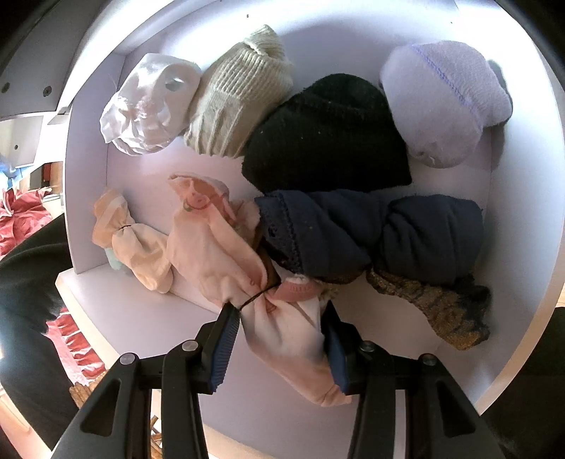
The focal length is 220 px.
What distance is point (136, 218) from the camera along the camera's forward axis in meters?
0.231

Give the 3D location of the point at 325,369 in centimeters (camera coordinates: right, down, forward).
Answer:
(2.3, 6.2, 9.2)

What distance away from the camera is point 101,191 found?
24.5 cm

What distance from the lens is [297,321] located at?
0.093 meters

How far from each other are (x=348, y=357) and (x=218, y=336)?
0.175 feet

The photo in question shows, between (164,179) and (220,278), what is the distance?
0.146 meters

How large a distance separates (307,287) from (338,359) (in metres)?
0.034

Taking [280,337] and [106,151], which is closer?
[280,337]

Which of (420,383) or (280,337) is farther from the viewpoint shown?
(280,337)

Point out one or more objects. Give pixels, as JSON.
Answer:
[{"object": "white shelf", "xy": [148, 310]}, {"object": "black roll", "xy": [325, 134]}, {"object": "cream ribbed roll", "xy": [239, 99]}, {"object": "white satin ball", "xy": [148, 108]}, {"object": "lilac roll", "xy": [441, 106]}]

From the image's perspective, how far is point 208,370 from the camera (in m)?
0.067

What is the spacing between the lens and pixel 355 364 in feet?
0.219

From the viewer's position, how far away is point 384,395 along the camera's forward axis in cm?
4.8

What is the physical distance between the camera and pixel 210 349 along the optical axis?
0.248 ft

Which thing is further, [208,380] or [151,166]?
[151,166]

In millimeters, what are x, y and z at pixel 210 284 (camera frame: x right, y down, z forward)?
(-34, 20, 105)

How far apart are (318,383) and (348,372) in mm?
39

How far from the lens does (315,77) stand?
0.102 m
